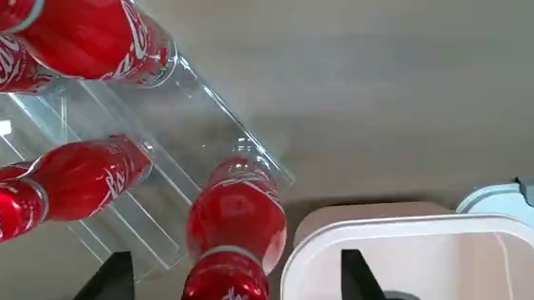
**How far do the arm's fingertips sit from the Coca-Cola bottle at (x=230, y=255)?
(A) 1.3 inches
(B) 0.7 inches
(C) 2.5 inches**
(A)

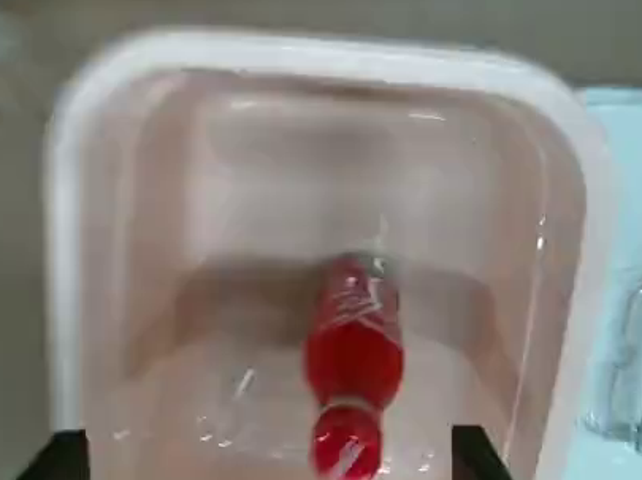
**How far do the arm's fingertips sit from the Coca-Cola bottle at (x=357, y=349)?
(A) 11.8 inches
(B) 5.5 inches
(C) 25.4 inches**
(B)

